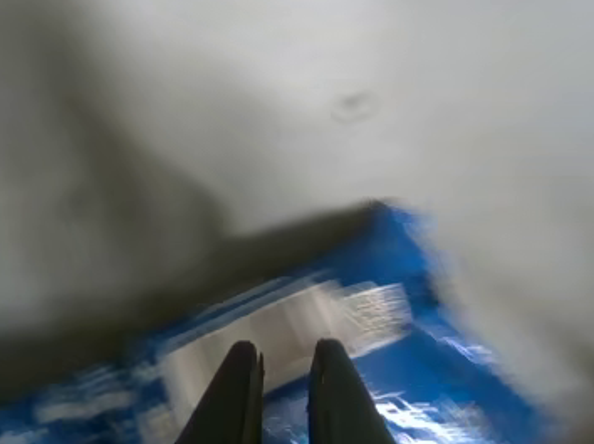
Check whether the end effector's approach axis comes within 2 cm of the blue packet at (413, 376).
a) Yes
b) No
b) No
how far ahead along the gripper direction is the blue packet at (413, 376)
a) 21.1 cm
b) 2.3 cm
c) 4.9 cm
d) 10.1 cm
b) 2.3 cm
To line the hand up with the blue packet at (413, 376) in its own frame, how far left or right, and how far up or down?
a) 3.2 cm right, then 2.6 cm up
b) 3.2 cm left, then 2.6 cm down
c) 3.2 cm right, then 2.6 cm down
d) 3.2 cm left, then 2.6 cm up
c) 3.2 cm right, then 2.6 cm down
